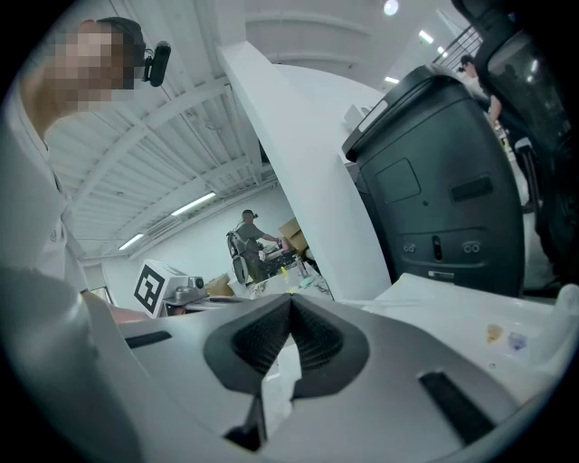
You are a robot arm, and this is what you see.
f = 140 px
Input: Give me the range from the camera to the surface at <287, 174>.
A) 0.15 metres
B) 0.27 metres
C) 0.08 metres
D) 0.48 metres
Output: D)
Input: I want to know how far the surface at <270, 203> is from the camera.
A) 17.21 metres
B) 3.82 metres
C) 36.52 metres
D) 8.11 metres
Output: B)
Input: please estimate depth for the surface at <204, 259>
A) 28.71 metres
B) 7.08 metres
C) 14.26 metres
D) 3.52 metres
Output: D)
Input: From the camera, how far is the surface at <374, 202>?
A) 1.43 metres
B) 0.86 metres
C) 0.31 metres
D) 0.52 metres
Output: D)
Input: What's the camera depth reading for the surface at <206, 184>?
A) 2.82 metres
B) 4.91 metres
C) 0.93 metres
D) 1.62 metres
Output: A)
